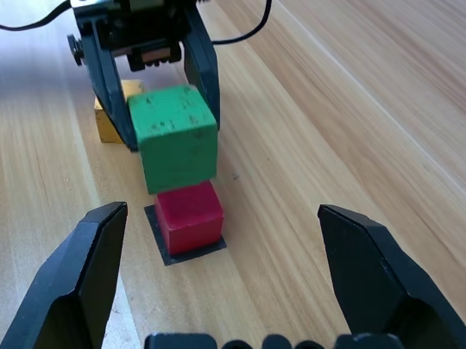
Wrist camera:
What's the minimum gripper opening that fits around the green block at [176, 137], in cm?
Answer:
Around 4.1 centimeters
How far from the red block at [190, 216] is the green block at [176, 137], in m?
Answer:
Around 0.073 meters
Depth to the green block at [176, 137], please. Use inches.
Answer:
Around 6.7 inches
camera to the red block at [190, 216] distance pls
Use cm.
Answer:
Around 22.9 centimeters
